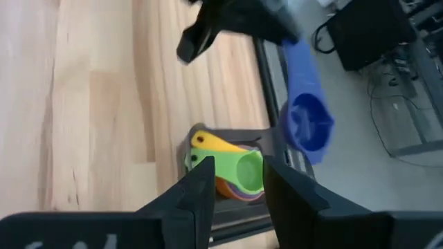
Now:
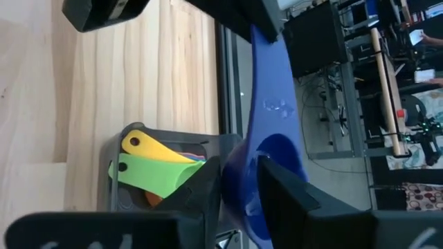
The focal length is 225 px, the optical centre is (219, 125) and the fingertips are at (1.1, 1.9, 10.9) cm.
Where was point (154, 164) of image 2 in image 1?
[217, 155]
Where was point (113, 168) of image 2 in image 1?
[187, 160]
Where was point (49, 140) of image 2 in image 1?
[143, 146]
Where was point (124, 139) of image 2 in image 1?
[193, 138]
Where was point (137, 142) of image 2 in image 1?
[202, 140]
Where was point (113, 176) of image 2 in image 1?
[188, 165]
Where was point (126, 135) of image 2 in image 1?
[193, 135]
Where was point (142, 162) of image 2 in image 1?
[207, 154]
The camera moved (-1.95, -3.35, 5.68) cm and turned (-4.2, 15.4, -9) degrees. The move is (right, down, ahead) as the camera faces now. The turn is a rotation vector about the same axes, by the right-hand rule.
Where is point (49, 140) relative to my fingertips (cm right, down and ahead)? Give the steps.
Same point in image 1: (143, 146)
Lens distortion: small
Without the rotation = (143, 146) rotated by (4.2, -15.4, 9) degrees = (66, 112)
Disparity in y = 112 − 140 = -28 px
Pixels from centre = 112 − 125 = -13 px
Depth = (focal length × move down − pixels from centre × move ahead) / disparity = (225 × (-3.35) − (-13) × 5.68) / (-28) = (-753.75 − (-73.84)) / (-28) = -679.91 / (-28) = 24.3 cm
Right of the camera ≈ -18.6 cm
Down from the camera ≈ 1.6 cm
From the fingertips = (right, down, depth) − fingertips = (-18.6, 1.6, 24.3) − (1.1, 1.9, 10.9) = (-19.7, -0.3, 13.4) cm
Would the fingertips close on that exact spot? no
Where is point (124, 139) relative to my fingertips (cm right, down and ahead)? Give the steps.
Same point in image 1: (193, 138)
Lens distortion: small
Without the rotation = (193, 138) rotated by (4.2, -15.4, 9) degrees = (128, 112)
Disparity in y = 112 − 139 = -27 px
Pixels from centre = 112 − 125 = -13 px
Depth = (focal length × move down − pixels from centre × move ahead) / disparity = (225 × (-3.35) − (-13) × 5.68) / (-27) = (-753.75 − (-73.84)) / (-27) = -679.91 / (-27) = 25.2 cm
Right of the camera = (x − centre x) × depth / focal length = (124 − 219) × 25.2 / 225 = -10.6 cm
Down from the camera = (y − centre y) × depth / focal length = (139 − 125) × 25.2 / 225 = 1.6 cm
From the fingertips = (right, down, depth) − fingertips = (-10.6, 1.6, 25.2) − (1.1, 1.9, 10.9) = (-11.7, -0.3, 14.3) cm
Would the fingertips close on that exact spot? no
